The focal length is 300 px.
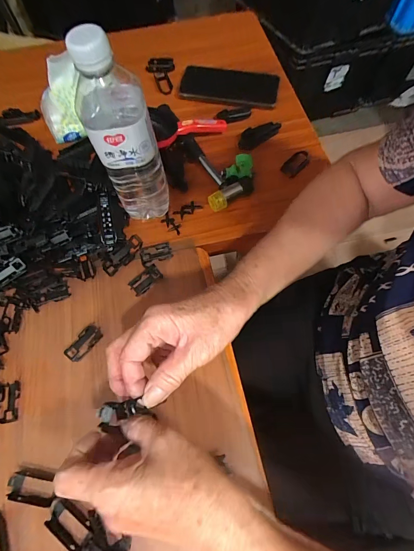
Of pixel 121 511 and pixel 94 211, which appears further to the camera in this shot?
pixel 94 211

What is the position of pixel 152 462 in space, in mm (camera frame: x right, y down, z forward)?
(-37, 127, 206)

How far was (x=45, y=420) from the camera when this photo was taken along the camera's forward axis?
319 millimetres

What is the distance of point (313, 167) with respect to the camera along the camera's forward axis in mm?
442

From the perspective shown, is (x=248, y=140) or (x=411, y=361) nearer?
(x=411, y=361)

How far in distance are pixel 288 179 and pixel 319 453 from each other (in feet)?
1.198

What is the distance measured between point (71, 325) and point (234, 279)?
212mm

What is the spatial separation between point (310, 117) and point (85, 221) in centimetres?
131.1

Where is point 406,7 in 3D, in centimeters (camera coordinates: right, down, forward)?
(72.1, -96.9, 109.9)

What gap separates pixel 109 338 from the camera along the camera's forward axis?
0.354 m

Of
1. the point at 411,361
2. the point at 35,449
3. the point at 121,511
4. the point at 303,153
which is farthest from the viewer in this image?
the point at 303,153

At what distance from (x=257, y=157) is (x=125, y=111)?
0.212 metres

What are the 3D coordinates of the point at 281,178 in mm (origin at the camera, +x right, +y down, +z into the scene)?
(108, -141, 444)

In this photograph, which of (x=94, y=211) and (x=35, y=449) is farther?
(x=94, y=211)

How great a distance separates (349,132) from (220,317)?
136.7 cm

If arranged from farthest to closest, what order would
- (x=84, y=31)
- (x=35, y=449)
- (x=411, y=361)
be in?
(x=35, y=449)
(x=411, y=361)
(x=84, y=31)

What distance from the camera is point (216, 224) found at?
1.360ft

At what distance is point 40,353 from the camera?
1.140 feet

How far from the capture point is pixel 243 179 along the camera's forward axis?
1.406ft

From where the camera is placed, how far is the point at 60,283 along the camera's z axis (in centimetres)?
37.3

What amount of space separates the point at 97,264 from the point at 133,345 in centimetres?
18.2

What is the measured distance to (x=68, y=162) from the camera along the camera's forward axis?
0.444m

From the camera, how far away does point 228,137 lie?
0.472m
